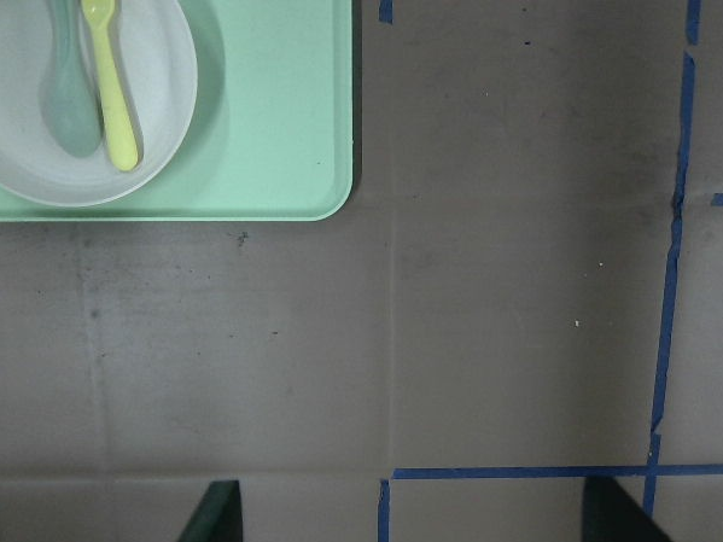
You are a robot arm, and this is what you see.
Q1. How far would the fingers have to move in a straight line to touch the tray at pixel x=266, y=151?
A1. 33.5 cm.

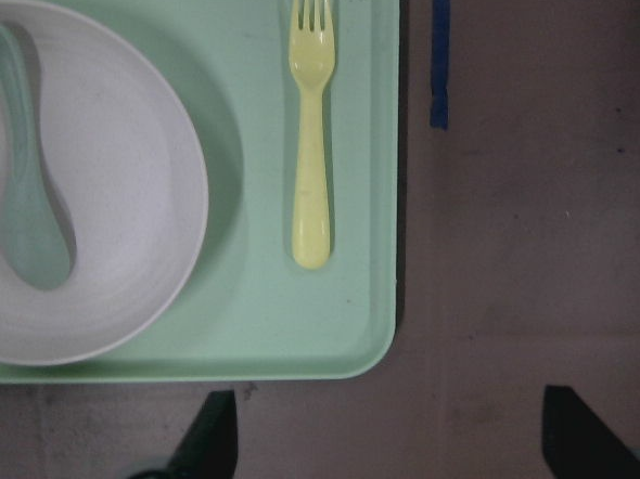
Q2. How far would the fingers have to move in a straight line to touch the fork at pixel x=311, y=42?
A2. 20.2 cm.

